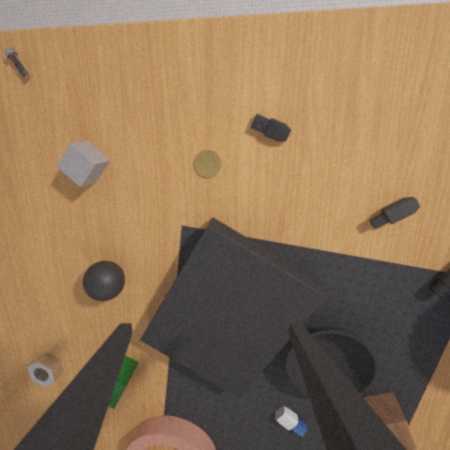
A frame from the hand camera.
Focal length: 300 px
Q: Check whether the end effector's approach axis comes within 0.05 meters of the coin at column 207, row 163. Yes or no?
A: No
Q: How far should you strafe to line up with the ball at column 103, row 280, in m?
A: 0.099 meters left
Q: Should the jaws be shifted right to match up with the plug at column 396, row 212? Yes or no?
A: Yes
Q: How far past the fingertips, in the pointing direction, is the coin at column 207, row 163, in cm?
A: 12.3 centimeters
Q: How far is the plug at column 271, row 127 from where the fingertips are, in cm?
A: 16.0 centimeters
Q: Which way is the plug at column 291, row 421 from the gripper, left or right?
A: Right
